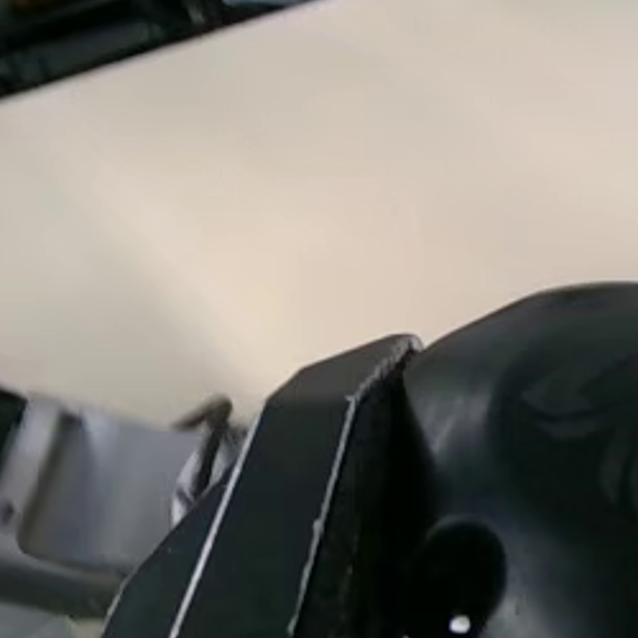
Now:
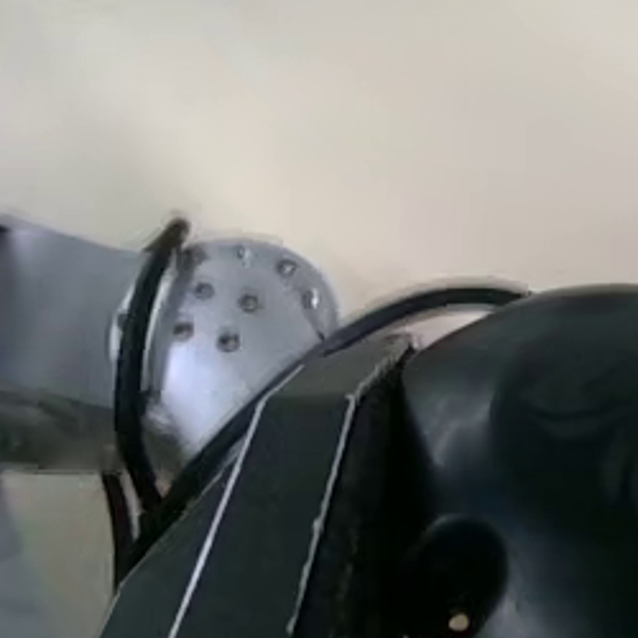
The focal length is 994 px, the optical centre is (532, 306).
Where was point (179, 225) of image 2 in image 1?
[225, 405]
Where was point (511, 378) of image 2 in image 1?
on the gripper
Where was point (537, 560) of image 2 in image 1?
on the gripper
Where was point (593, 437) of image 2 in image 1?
on the gripper
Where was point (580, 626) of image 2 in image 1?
on the gripper
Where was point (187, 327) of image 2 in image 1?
hidden
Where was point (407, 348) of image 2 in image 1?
on the gripper
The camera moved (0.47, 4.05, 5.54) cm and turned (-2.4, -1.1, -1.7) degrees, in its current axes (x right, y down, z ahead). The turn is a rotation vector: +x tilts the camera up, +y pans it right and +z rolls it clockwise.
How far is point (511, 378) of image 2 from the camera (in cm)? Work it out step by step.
In image 1: it moves with the camera, so can't triangulate
Estimated depth ≈ 8.0 cm
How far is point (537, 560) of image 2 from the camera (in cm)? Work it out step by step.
In image 1: it moves with the camera, so can't triangulate
Estimated depth ≈ 7.1 cm
